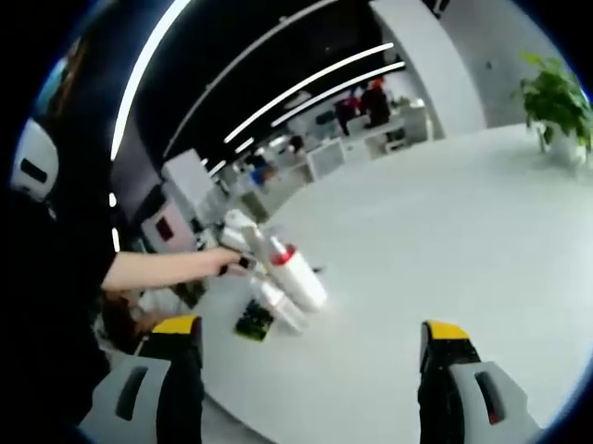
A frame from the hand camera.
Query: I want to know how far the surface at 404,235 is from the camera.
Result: About 37.5 cm.
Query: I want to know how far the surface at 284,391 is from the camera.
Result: About 21.2 cm.
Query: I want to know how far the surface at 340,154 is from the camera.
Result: About 192.0 cm.
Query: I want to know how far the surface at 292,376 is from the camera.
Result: About 23.2 cm.
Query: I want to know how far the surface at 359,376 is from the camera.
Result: About 19.1 cm.
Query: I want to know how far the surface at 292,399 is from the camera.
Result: About 19.7 cm.
